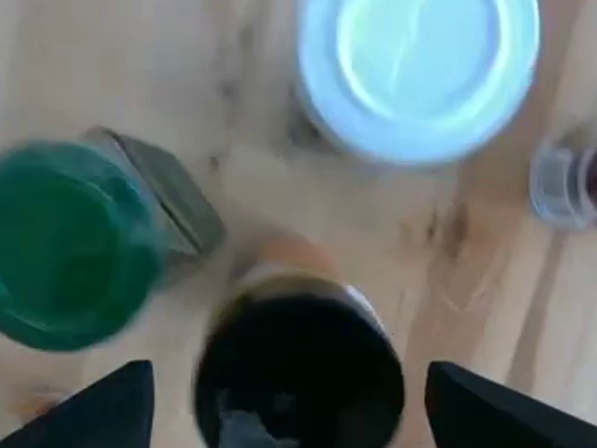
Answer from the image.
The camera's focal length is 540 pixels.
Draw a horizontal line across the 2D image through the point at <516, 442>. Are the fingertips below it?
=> No.
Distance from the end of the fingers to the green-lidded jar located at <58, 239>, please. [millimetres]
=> approx 56 mm
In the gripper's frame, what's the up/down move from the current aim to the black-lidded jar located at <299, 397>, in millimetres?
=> I'd say 2 mm down.
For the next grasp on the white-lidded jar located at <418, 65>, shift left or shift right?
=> Right.
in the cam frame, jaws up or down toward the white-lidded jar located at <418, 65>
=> Needs to go up.
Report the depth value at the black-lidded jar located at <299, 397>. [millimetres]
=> 108 mm.
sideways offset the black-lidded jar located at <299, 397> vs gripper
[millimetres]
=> Best guess: 1 mm right.
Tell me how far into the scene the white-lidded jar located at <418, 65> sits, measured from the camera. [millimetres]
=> I'd estimate 103 mm.
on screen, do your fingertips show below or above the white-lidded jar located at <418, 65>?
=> In the picture, the fingertips are below the white-lidded jar located at <418, 65>.
